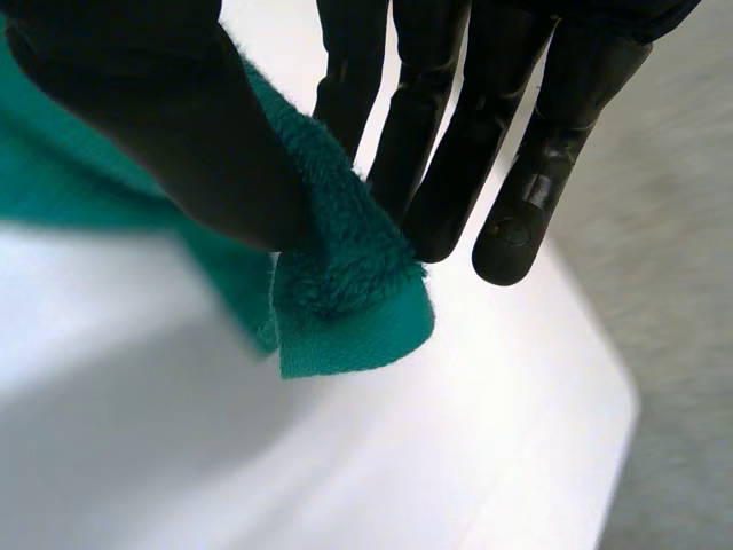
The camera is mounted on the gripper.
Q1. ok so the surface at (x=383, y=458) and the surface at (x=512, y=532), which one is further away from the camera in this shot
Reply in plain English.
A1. Probably the surface at (x=512, y=532).

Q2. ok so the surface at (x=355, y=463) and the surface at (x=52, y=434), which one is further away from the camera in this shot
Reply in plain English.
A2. Probably the surface at (x=355, y=463).

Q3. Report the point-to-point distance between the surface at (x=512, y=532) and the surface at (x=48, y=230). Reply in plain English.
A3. Around 39.9 cm.

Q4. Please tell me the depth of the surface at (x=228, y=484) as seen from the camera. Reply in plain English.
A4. The camera is 24.4 cm from the surface at (x=228, y=484).

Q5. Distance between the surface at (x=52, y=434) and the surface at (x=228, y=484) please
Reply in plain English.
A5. Best guess: 8.9 cm.

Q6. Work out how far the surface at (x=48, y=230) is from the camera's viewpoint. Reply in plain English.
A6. The camera is 23.7 cm from the surface at (x=48, y=230).

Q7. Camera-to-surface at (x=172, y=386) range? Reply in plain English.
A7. Roughly 24.7 cm from the viewpoint.

